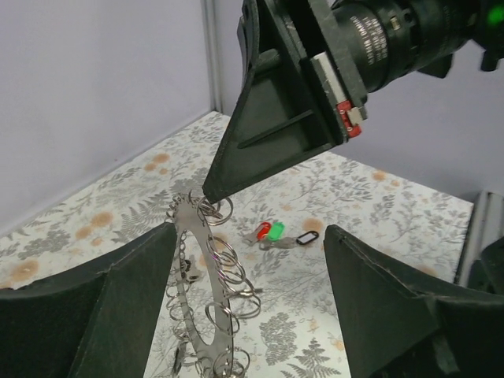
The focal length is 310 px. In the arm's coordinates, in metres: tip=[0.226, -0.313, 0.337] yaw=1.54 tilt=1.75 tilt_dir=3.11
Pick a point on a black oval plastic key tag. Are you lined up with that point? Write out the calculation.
Black oval plastic key tag: pixel (310, 236)
Going straight down, the gripper lands: below the picture
Offset right in the picture ≈ 0.112 m
Offset up in the picture ≈ 0.276 m
Picture right, in the arm's axes = (cos(yaw), sin(yaw)) = (cos(1.54), sin(1.54)) = (0.031, 1.000)
Picture up, in the arm's axes = (-sin(yaw), cos(yaw)) = (-1.000, 0.031)
Move = offset right * picture right + offset up * picture up = 0.112 * (0.031, 1.000) + 0.276 * (-1.000, 0.031) = (-0.273, 0.121) m
Goal = tip + move = (0.226, -0.313) + (-0.273, 0.121) = (-0.047, -0.192) m
Distance to move = sqrt((-0.273)^2 + 0.121^2) = 0.299 m
Lined up (within 0.02 m)? 0.299 >= 0.02, so no
